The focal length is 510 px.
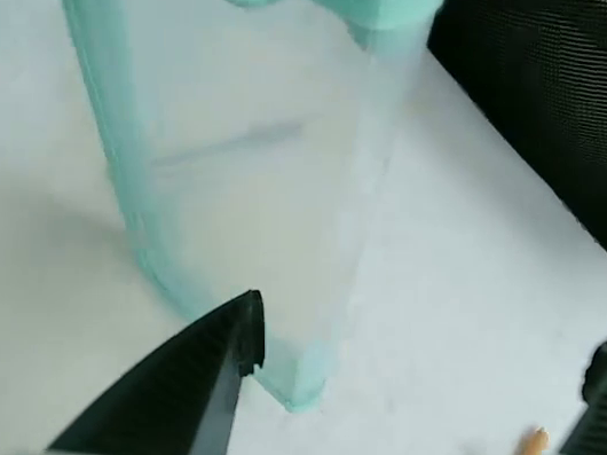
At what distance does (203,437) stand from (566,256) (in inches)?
16.66

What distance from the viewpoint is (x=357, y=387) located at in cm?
31.9

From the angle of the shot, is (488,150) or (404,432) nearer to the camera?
(404,432)

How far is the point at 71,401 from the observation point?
0.259 m

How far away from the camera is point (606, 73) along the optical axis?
43.0cm

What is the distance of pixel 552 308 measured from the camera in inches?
16.02

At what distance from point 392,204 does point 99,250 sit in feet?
0.692

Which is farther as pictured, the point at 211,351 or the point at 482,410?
the point at 482,410

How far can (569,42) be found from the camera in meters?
0.442

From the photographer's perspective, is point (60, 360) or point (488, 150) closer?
point (60, 360)

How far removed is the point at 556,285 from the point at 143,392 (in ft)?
1.315

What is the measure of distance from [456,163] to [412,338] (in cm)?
16.7

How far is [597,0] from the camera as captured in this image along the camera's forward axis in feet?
1.356

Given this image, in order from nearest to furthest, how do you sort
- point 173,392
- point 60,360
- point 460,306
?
point 173,392
point 60,360
point 460,306

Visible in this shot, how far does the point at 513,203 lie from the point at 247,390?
0.925 feet

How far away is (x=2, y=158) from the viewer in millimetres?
298

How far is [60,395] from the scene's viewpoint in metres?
0.258

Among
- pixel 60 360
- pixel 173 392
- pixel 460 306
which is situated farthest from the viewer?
pixel 460 306

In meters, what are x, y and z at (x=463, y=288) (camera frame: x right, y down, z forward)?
(0.118, 0.045, 0.383)

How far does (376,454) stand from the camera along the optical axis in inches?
12.03

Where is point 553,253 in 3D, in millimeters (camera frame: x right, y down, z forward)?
(209, 22, 435)

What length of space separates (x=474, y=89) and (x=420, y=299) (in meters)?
0.266

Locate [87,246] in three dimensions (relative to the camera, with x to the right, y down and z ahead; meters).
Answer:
(-0.124, 0.011, 0.295)
